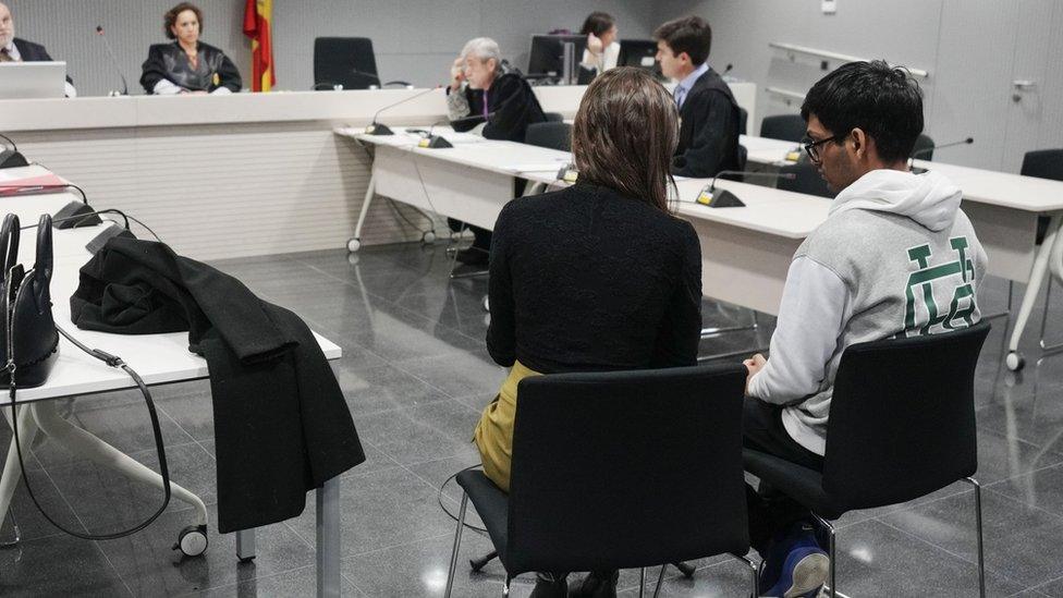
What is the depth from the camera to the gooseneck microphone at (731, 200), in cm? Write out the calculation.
Opposite edges: (695, 202), (796, 175)
Real size parallel to the image plane ≈ 38.6 cm
Apparent size = √((796 - 695)² + (202 - 175)²) = 105 px
Focal length ≈ 1130 px
Depth = focal length · real size / apparent size = 1130 · 38.6 / 105 = 415.4 cm
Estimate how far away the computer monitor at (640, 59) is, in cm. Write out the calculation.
Opposite edges: (617, 62), (659, 62)
Real size parallel to the image plane ≈ 29.8 cm
Apparent size = 659 - 617 = 42 px
Depth = focal length · real size / apparent size = 1130 · 29.8 / 42 = 801.8 cm
